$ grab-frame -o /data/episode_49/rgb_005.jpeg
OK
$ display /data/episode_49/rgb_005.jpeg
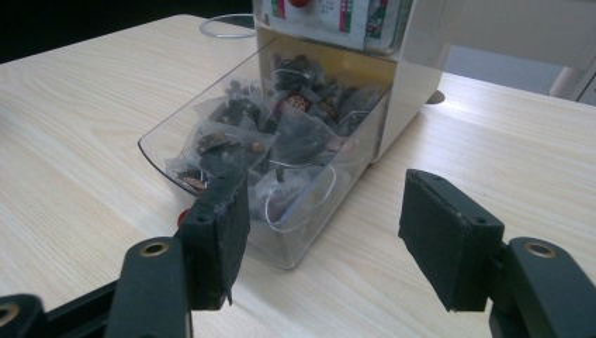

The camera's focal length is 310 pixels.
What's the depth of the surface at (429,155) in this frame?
11.4 in
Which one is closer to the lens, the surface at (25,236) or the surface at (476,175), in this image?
The surface at (25,236)
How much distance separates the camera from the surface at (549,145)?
11.8 in
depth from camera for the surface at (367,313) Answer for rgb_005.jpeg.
7.1 in
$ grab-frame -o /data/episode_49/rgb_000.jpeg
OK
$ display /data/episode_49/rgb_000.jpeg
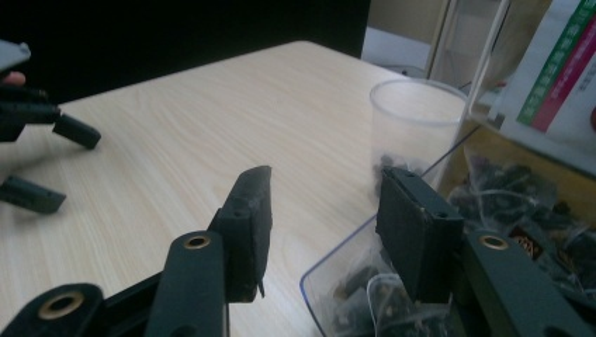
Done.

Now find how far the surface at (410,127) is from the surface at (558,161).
3.2 in
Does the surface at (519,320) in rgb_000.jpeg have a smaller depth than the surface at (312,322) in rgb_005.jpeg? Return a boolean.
True
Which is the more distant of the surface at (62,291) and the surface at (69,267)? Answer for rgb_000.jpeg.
The surface at (69,267)
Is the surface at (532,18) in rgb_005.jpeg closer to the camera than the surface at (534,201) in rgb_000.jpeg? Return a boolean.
False
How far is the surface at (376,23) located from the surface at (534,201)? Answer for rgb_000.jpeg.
60.1 in
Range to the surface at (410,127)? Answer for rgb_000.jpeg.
7.9 in
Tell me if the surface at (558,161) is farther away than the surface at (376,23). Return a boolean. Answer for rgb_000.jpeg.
False
